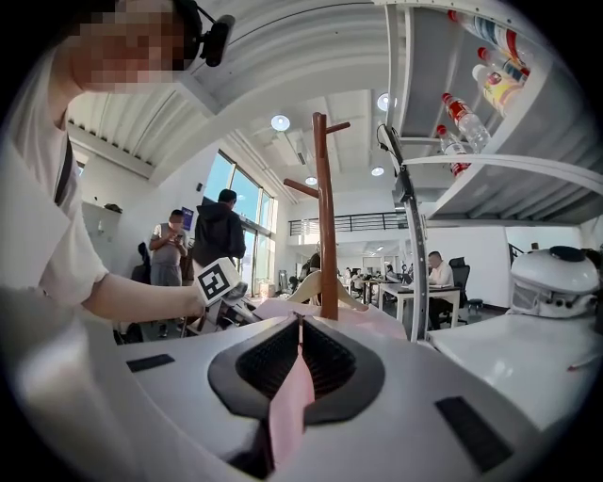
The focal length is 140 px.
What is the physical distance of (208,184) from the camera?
3.148m

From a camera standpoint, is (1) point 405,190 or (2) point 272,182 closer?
(1) point 405,190

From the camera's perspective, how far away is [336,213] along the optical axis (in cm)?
599.8

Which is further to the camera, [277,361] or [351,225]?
[351,225]

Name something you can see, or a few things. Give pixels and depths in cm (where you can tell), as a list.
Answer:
- hanger (311, 282)
- pink garment (291, 401)
- coat rack pole (326, 216): 24.4 cm

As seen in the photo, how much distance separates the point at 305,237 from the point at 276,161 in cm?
331.5

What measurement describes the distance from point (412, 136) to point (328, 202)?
67.9 centimetres

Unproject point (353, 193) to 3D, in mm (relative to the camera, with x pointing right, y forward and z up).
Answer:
(2333, 5934, 2224)

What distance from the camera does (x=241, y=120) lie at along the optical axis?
1.072 m

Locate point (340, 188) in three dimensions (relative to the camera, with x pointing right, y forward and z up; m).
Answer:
(1.686, 5.775, 2.348)

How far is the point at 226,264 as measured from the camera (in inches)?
10.95

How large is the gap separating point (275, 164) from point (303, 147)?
1191 mm

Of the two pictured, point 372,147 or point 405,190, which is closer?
point 405,190

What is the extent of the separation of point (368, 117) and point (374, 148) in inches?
52.62

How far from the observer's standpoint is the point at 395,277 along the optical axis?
3.181 metres

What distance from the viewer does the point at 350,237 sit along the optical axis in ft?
18.886

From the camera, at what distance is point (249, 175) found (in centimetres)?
443.6

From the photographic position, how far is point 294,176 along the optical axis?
5.334 metres
